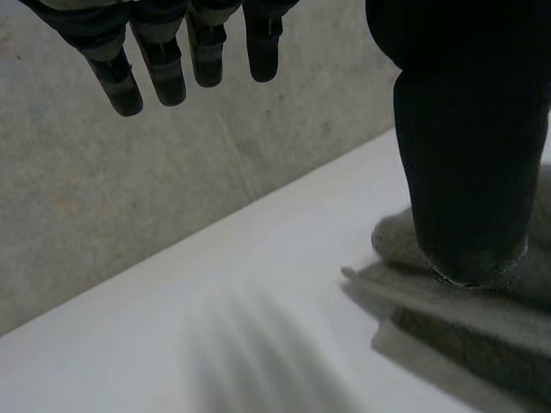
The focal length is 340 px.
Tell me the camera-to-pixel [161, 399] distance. That's 0.285 m.
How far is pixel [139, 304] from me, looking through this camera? Maybe 0.468 m.
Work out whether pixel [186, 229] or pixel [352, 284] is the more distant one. Pixel [186, 229] is more distant.
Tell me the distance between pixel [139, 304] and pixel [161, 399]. approx 0.206 m
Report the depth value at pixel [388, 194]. It's 0.498 m away.
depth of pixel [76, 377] 0.366 m.
